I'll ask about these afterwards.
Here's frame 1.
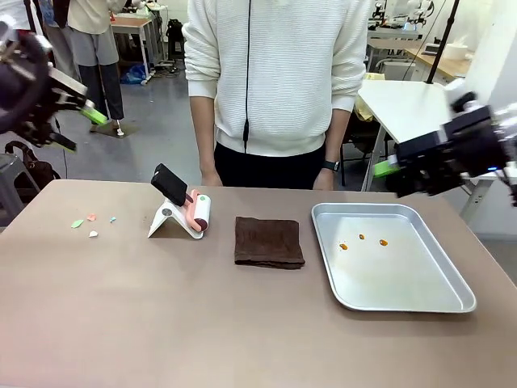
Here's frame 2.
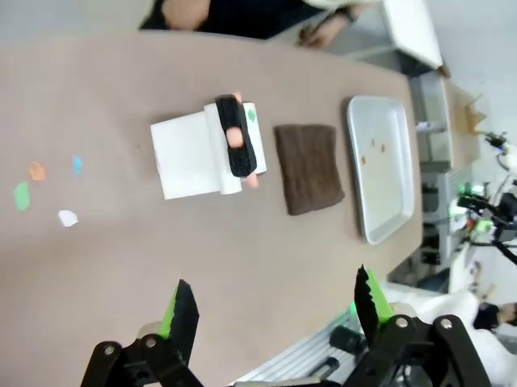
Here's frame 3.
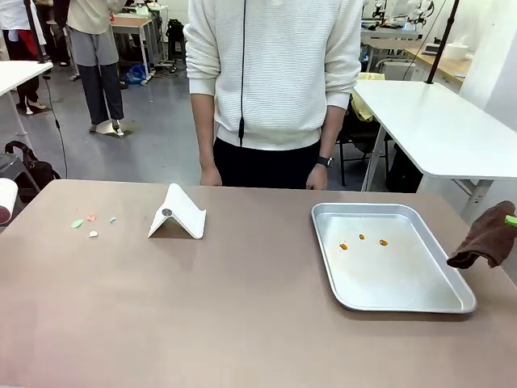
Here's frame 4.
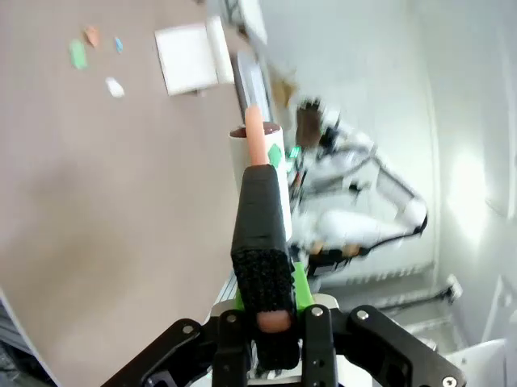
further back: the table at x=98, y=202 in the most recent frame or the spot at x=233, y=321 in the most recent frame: the table at x=98, y=202 in the most recent frame
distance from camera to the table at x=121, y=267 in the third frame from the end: 13.6 inches
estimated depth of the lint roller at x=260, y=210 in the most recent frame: 4.5 inches
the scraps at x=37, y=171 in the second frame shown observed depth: 10.6 inches
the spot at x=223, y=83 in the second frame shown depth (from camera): 16.9 inches
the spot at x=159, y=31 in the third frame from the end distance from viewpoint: 13.9 inches
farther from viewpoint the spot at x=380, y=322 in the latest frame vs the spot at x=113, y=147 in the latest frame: the spot at x=113, y=147 in the latest frame
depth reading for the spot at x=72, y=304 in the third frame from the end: 11.9 inches
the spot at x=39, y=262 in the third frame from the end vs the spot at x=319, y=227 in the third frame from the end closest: the spot at x=39, y=262 in the third frame from the end
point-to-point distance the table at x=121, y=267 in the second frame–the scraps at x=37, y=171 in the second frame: 6.4 inches
